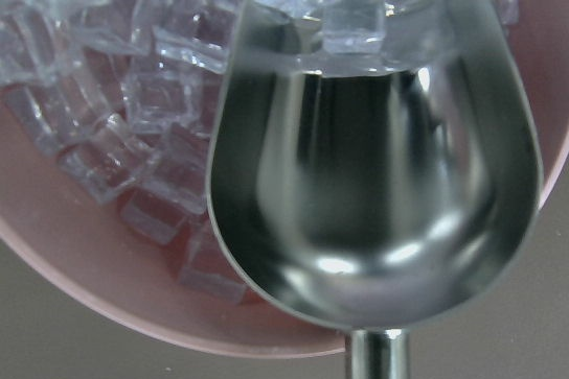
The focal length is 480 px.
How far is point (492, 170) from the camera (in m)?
0.149
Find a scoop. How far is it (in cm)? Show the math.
Location: (374, 187)
Endpoints: (225, 251), (516, 250)
Apparent size = √((516 - 225)² + (251 - 250)²) = 291 px
Physical size ≈ 8.5 cm
Depth = focal length · physical size / apparent size = 480 · 8.5 / 291 = 14.0 cm
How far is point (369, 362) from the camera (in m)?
0.112
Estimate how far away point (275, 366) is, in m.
0.236
